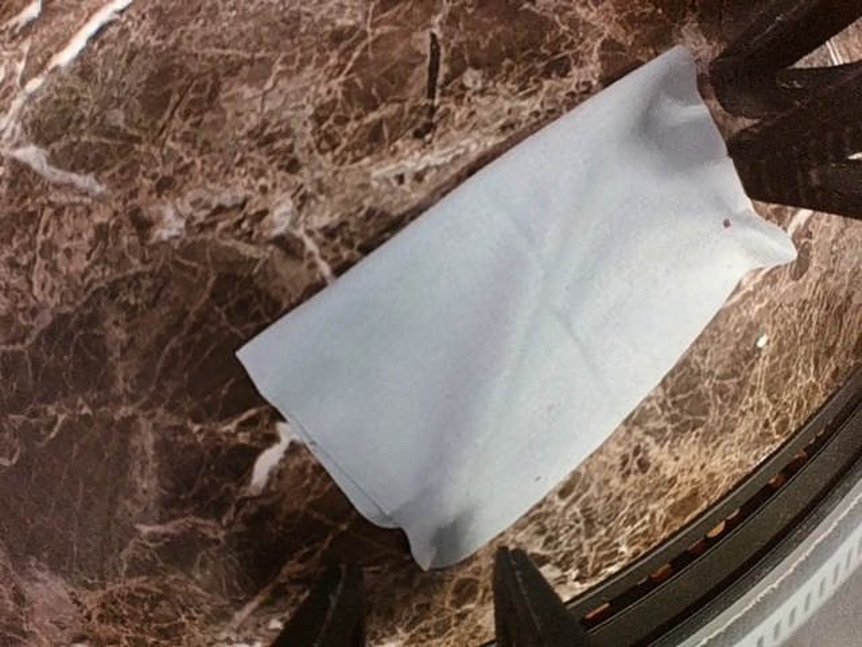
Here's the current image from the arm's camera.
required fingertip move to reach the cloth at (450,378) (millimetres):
right: 4 / up: 36 / forward: 24
